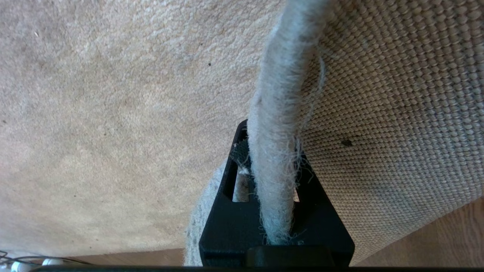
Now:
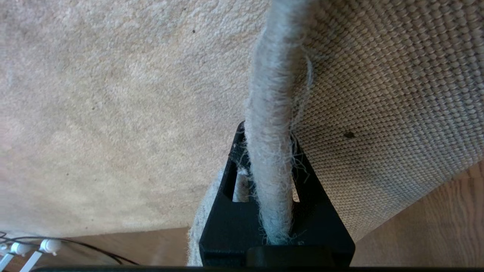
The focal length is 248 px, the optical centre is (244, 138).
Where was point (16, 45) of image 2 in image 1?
[33, 75]
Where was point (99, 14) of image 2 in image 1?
[116, 48]
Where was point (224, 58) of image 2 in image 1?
[239, 89]
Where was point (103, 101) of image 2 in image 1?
[115, 127]
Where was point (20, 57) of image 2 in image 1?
[35, 86]
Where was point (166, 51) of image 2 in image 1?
[181, 82]
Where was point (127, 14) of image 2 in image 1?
[144, 48]
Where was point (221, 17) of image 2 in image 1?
[237, 52]
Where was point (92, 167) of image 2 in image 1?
[100, 190]
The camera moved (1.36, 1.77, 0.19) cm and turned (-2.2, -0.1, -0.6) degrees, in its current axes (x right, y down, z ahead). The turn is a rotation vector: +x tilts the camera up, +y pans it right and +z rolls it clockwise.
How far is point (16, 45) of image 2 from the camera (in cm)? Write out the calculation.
Match in image 1: (33, 75)
Lens distortion: small
With the camera's turn undone = (33, 75) rotated by (2.2, 0.1, 0.6) degrees = (32, 63)
Disparity in y = 63 - 45 = 18 px
Pixels from centre = 63 - 138 = -75 px
Depth = (focal length × move down - pixels from centre × move ahead) / disparity = (248 × 1.77 - (-75) × 0.19) / 18 = (438.96 - (-14.25)) / 18 = 453.21 / 18 = 25.2 cm
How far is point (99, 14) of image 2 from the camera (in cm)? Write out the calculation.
Match in image 1: (116, 48)
Lens distortion: small
With the camera's turn undone = (116, 48) rotated by (2.2, 0.1, 0.6) degrees = (116, 36)
Disparity in y = 36 - 14 = 22 px
Pixels from centre = 36 - 138 = -102 px
Depth = (focal length × move down - pixels from centre × move ahead) / disparity = (248 × 1.77 - (-102) × 0.19) / 22 = (438.96 - (-19.38)) / 22 = 458.34 / 22 = 20.8 cm
